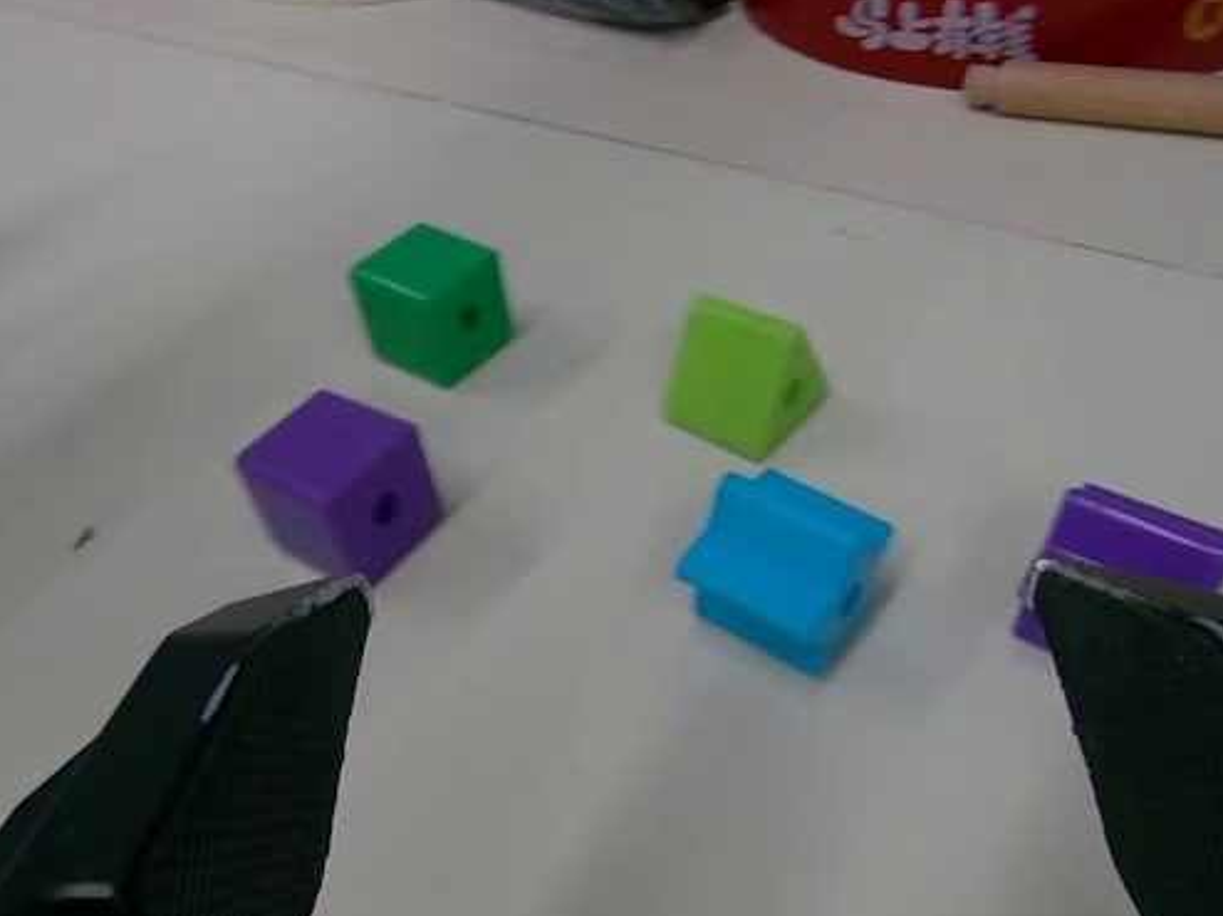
Input: Which has more distance from the camera: the green block at [429, 290] or the purple block at [342, 488]?
Output: I think the green block.
Input: What's the as-the-crow-flies distance from the blue block at [783, 563] to the green block at [429, 290]?
Output: 12 cm or so.
Input: Width of the blue block at [783, 563] greater than 8 cm? Return a boolean.
Output: false
Input: check: width of the green block at [429, 290] < 10 cm? Return a boolean.
Output: true
